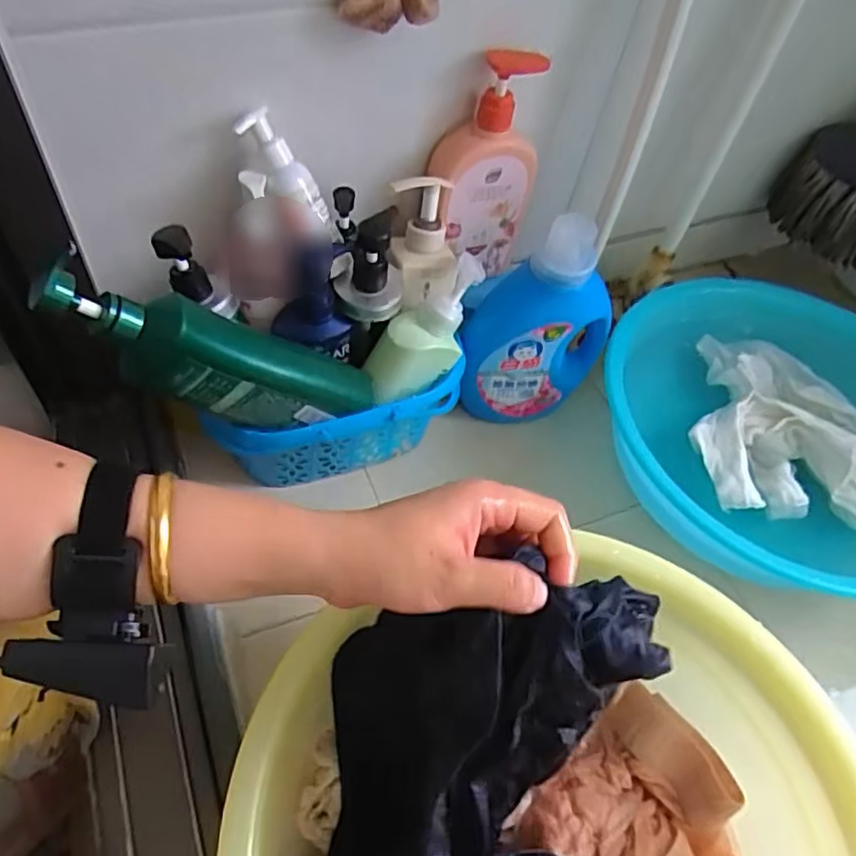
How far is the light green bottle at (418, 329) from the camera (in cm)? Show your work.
Edge pixels: (371, 383), (484, 277)
Real size ≈ 14.0 cm
Apparent size = √((484 - 371)² + (383 - 277)²) = 155 px
Focal length ≈ 660 px
Distance = focal length · real size / apparent size = 660 · 14.0 / 155 = 59.6 cm
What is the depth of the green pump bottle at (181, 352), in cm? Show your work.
Edge pixels: (33, 282), (357, 412)
Real size ≈ 27.0 cm
Apparent size = √((357 - 33)² + (412 - 282)²) = 349 px
Distance = focal length · real size / apparent size = 660 · 27.0 / 349 = 51.1 cm
